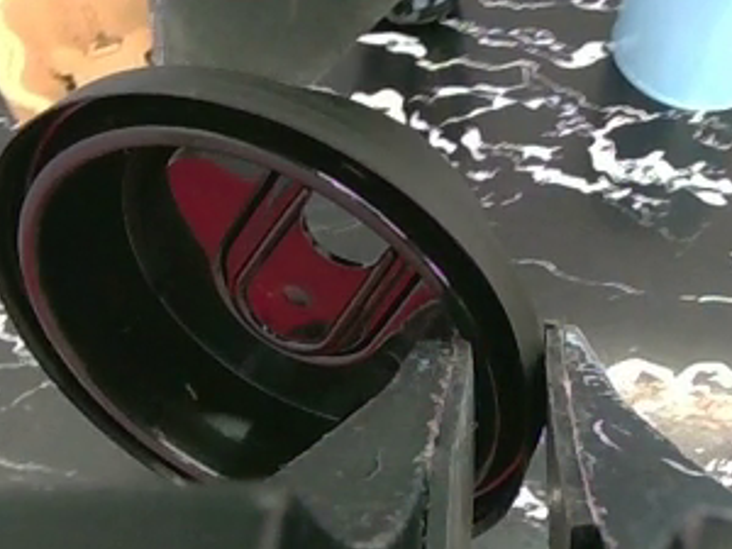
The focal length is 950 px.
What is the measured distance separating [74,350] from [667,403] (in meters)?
0.373

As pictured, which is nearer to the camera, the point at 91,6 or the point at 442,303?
the point at 442,303

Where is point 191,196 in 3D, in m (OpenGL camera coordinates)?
(-0.026, 0.012, -0.149)

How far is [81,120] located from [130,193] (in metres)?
0.023

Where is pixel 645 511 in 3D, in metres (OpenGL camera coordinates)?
(0.023, -0.019, -0.076)

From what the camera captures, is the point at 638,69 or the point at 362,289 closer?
the point at 362,289

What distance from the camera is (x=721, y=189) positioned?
0.534 m

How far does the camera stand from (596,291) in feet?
1.656

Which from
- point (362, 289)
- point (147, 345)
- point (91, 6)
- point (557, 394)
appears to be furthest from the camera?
point (91, 6)

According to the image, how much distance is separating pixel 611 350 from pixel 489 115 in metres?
0.167

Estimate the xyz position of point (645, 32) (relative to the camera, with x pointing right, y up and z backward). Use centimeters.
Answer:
(16.5, 14.4, -54.2)

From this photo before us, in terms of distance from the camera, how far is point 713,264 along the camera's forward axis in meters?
0.509

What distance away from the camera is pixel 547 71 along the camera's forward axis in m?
0.584

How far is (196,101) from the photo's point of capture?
0.118m

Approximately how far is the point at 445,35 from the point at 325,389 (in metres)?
0.470

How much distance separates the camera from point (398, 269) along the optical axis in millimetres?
139

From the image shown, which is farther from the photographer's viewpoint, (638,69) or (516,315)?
(638,69)

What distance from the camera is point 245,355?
168mm

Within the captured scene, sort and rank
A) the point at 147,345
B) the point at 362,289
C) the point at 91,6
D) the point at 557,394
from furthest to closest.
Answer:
the point at 91,6, the point at 147,345, the point at 362,289, the point at 557,394

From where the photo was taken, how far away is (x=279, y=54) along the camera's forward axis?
16.5cm

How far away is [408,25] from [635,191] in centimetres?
18.5

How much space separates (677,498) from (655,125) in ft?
1.691

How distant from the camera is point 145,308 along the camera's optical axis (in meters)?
0.164
